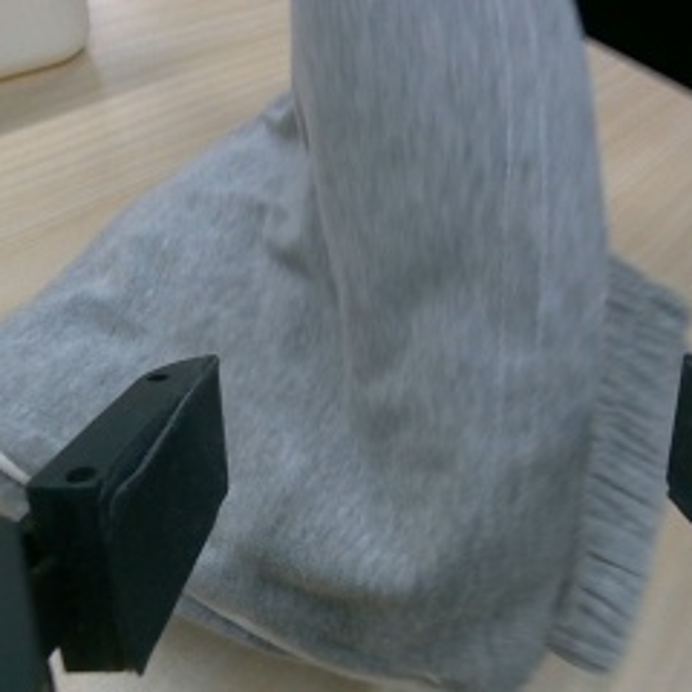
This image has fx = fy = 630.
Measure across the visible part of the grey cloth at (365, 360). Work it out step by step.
Real span ≈ 22.9 cm
Edges: (182, 173), (630, 630)
Span in pixels = √((630 - 182)² + (630 - 173)²) = 640 px
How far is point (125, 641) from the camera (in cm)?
6.7
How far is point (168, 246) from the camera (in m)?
0.224
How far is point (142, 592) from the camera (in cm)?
7.1
